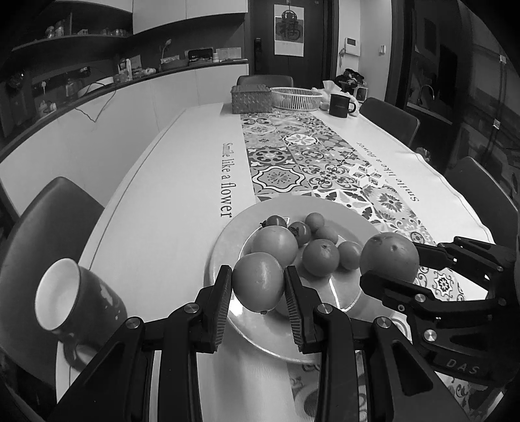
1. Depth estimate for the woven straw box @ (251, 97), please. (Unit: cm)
64.9
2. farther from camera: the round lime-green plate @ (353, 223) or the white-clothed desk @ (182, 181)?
white-clothed desk
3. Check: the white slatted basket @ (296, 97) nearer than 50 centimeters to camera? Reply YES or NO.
NO.
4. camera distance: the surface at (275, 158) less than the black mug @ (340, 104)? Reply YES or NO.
YES.
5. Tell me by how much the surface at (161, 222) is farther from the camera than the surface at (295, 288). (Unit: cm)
18.4
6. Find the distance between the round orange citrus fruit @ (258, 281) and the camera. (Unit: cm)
10.5
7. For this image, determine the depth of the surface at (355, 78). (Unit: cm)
147.5
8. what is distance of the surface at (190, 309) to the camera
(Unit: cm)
7.6
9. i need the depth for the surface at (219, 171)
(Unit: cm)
37.5
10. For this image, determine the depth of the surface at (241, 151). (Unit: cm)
43.6
